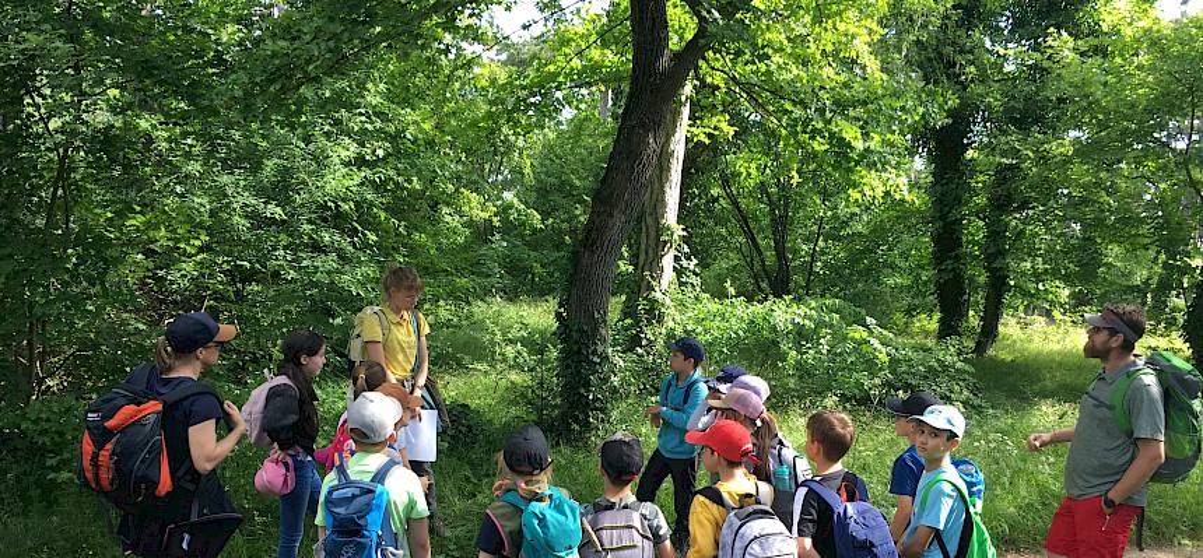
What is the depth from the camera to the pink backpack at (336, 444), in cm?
446.5
